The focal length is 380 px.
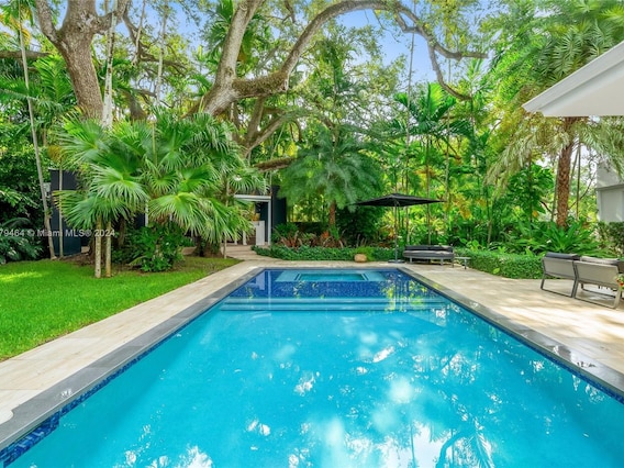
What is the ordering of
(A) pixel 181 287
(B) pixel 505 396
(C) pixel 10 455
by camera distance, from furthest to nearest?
(A) pixel 181 287 → (B) pixel 505 396 → (C) pixel 10 455

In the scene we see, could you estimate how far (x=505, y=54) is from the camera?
12.8 meters

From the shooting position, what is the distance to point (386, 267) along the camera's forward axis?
1287cm

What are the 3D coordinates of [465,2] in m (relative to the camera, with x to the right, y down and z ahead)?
(4.98, -7.50, 12.30)

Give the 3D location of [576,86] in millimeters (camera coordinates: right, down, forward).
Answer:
(3586, -2004, 5086)

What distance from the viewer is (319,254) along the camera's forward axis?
15.5 m

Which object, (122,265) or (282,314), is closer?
(282,314)

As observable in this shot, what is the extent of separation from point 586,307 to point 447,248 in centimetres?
698

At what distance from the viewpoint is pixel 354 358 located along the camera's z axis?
14.6 ft

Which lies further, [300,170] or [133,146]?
[300,170]

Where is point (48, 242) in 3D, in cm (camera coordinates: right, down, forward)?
(-931, 29, 1400)

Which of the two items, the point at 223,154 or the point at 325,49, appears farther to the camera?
the point at 325,49

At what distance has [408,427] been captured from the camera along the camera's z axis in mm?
2935

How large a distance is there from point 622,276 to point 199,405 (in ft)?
19.2

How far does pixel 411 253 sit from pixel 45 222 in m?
12.6

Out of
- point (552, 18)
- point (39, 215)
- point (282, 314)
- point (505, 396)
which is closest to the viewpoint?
point (505, 396)

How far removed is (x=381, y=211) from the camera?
17.9 meters

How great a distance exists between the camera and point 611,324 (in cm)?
497

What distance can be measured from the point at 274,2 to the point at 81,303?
43.5ft

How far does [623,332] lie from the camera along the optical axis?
4.60 m

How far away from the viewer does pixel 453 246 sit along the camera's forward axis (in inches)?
547

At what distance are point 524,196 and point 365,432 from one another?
12977 millimetres

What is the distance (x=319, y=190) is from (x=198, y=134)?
699cm
